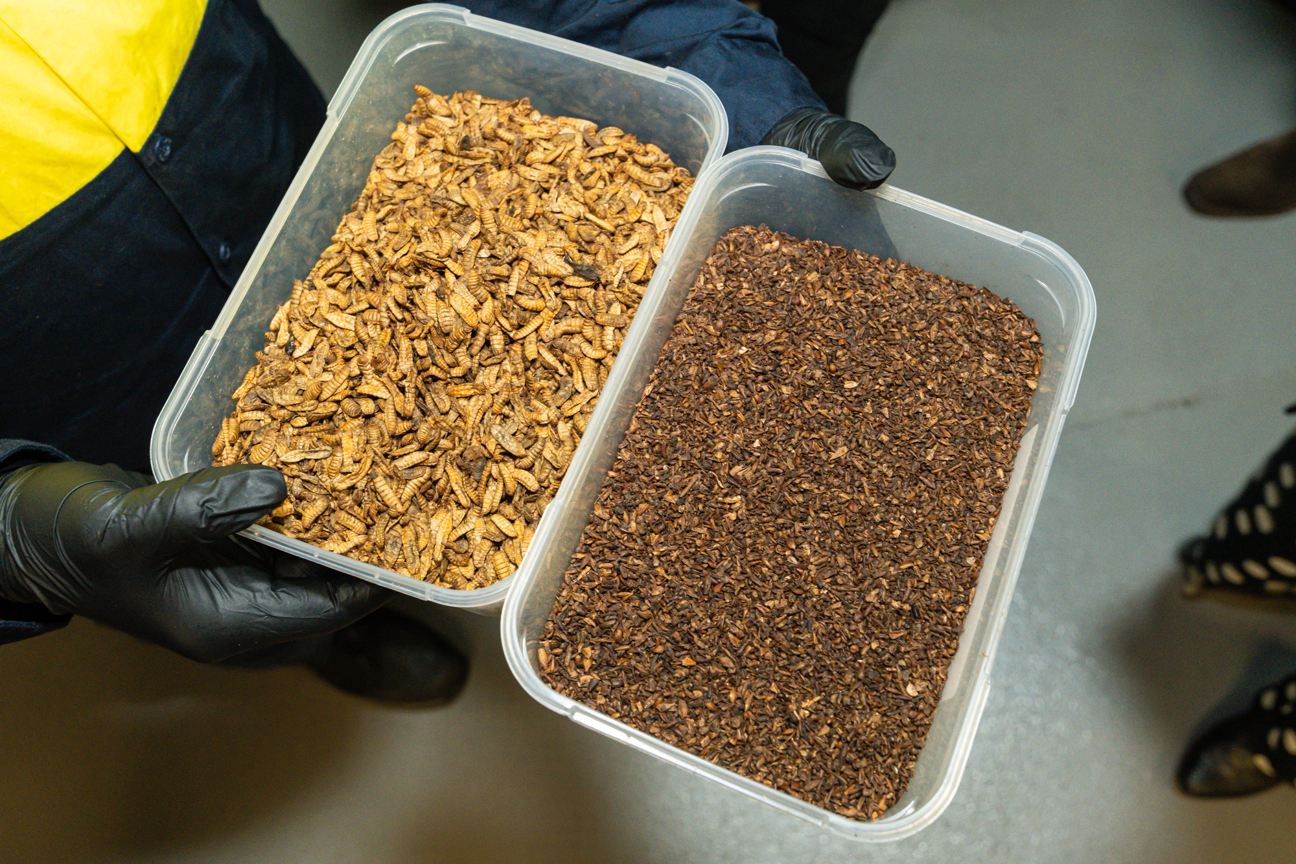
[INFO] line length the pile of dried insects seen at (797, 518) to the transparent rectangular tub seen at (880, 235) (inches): 6
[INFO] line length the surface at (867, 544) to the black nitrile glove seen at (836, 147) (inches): 8
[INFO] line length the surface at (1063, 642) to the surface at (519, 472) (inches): 17
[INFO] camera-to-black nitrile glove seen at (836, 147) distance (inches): 20
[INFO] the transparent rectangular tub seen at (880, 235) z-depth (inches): 21
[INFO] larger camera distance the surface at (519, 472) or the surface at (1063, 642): surface at (1063, 642)
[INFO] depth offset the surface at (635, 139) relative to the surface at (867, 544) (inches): 3
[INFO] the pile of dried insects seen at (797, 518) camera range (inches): 19
